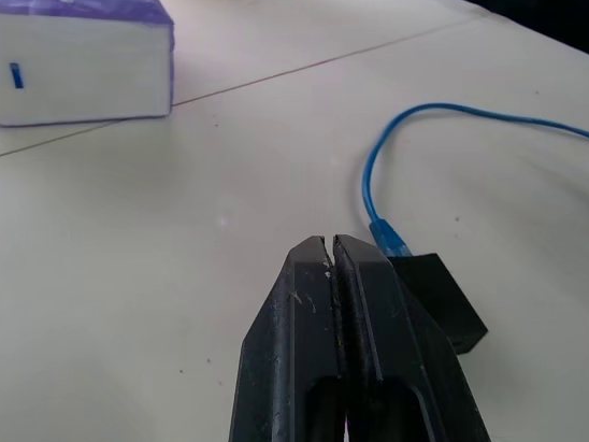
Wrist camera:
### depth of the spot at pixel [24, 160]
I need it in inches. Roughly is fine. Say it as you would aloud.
eight inches

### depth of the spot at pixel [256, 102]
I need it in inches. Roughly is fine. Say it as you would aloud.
eleven inches

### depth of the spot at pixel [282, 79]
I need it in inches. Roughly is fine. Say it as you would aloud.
twelve inches

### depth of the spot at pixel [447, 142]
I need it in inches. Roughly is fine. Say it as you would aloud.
twelve inches

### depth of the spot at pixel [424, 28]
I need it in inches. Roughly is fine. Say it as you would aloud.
nineteen inches

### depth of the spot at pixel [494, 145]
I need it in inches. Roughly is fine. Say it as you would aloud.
twelve inches

